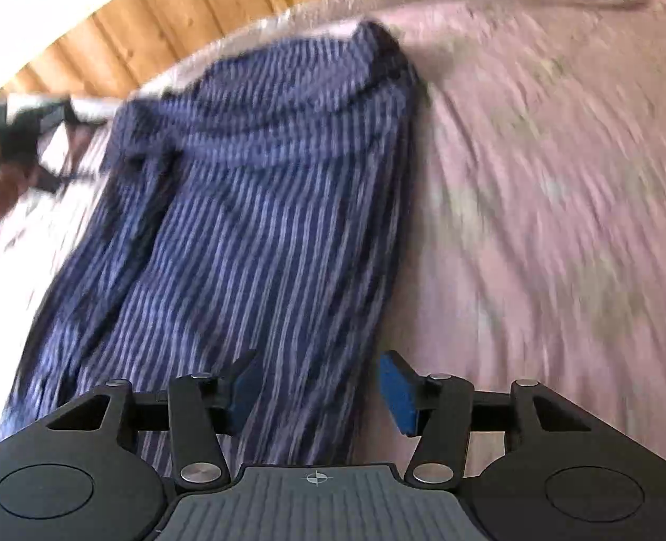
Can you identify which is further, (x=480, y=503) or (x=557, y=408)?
(x=557, y=408)

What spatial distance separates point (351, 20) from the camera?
551 mm

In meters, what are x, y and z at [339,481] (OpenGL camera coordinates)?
(0.001, -0.034, -0.057)

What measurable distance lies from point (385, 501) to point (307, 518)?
12 mm

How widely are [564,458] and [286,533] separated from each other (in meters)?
0.050

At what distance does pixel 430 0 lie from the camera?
1.748 ft

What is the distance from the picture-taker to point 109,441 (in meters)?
0.061

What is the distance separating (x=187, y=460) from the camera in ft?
0.200

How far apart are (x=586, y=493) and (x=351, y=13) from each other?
68.1 cm

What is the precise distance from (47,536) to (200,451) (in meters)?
0.034

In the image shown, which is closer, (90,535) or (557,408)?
(90,535)

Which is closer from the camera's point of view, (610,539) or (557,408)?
(610,539)

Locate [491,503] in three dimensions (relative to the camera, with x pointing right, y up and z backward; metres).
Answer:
(0.025, -0.035, -0.048)

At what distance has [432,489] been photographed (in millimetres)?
55

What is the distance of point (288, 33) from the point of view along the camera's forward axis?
0.559 m

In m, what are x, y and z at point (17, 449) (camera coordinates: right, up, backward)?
(-0.061, -0.033, -0.051)

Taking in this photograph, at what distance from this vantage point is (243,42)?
0.559 meters

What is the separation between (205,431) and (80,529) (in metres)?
0.036

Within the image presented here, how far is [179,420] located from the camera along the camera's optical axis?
76 millimetres

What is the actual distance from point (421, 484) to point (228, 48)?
674 millimetres

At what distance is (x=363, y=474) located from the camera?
0.193 ft
